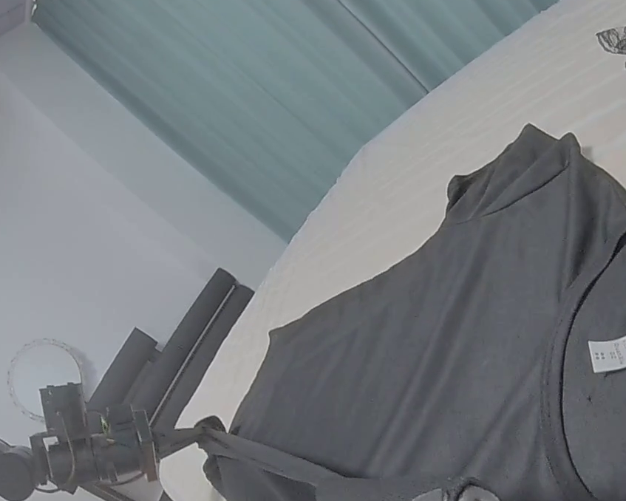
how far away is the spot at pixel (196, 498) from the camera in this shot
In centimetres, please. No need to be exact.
Around 56 cm.

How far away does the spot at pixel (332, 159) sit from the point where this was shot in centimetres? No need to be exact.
It's about 220 cm away.

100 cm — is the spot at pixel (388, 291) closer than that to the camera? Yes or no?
yes

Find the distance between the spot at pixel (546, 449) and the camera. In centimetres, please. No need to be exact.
The spot at pixel (546, 449) sits about 15 cm away.

